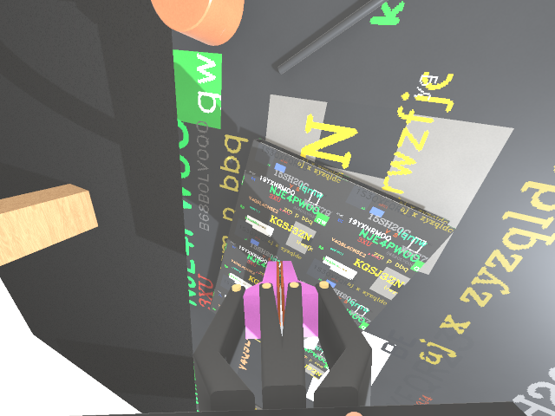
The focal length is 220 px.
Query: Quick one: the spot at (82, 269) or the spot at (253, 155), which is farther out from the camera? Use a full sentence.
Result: Of the spot at (253, 155) and the spot at (82, 269), the one with the larger depth is the spot at (82, 269).
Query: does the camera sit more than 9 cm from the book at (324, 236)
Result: yep
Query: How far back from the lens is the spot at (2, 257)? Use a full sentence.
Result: The camera is separated from the spot at (2, 257) by 117.9 cm.
